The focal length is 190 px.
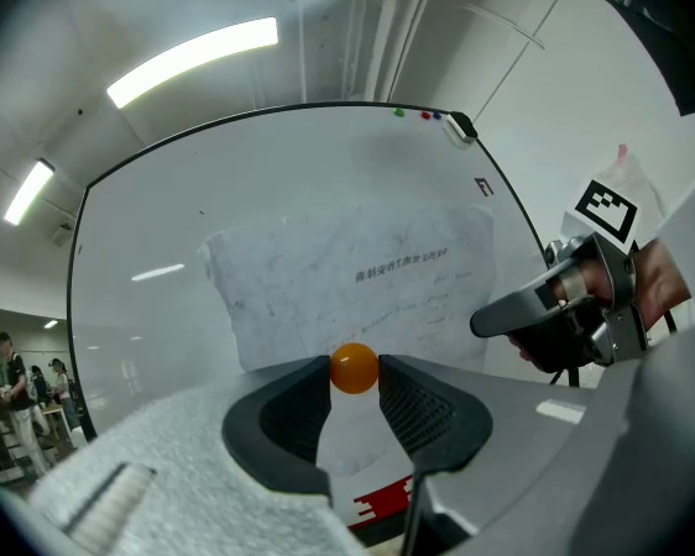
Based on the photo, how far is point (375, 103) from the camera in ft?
1.342

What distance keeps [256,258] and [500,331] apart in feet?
1.012

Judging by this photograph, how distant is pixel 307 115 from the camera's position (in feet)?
1.182

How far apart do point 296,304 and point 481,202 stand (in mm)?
480

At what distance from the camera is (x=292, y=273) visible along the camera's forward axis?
0.886 feet

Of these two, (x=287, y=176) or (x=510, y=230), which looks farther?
(x=510, y=230)

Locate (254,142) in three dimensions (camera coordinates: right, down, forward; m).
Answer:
(-0.203, -0.286, 0.319)

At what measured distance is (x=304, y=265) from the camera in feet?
0.904

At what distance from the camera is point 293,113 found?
0.357 meters

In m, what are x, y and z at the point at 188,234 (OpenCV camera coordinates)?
(-0.270, -0.071, 0.258)

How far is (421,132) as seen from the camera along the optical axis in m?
0.409

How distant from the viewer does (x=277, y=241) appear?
0.913 ft

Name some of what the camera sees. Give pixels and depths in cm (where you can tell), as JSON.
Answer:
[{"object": "small orange round magnet", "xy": [355, 367], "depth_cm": 10.3}, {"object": "printed sheet", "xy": [355, 281]}]

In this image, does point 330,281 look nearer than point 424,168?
Yes

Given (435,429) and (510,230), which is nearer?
(435,429)

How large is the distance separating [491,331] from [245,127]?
1.868 ft

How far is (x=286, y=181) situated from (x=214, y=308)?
0.805 feet

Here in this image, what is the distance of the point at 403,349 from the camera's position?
257 mm
